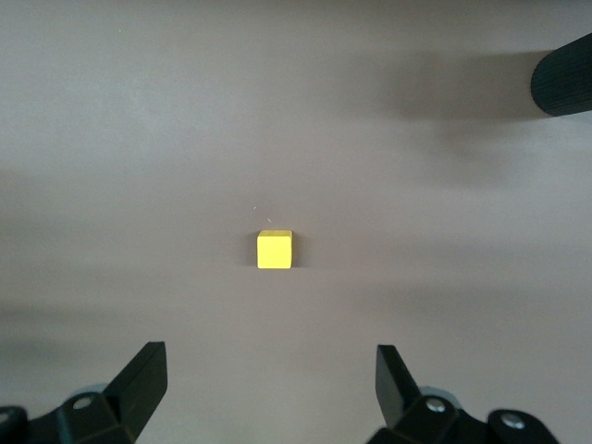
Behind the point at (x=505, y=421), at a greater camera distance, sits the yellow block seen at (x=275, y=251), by 17.1 inches.
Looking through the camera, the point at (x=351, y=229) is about 22.6 inches away.
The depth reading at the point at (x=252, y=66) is 21.1 inches.
